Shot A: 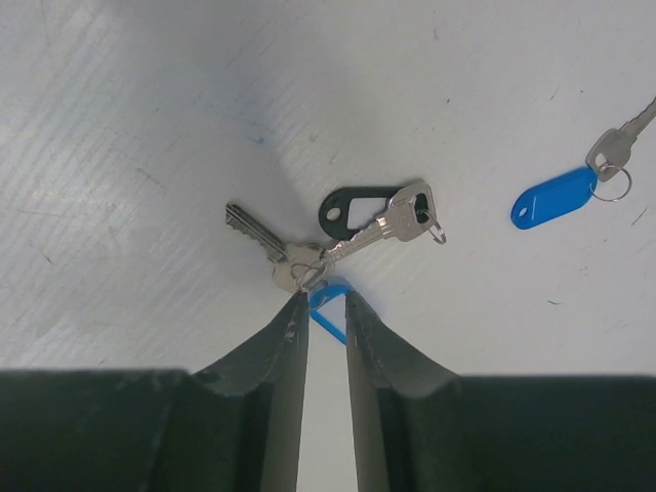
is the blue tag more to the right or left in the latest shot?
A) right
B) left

A) right

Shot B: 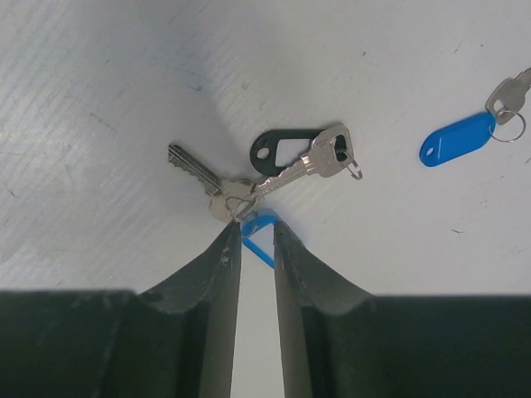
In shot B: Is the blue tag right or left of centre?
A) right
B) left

A) right

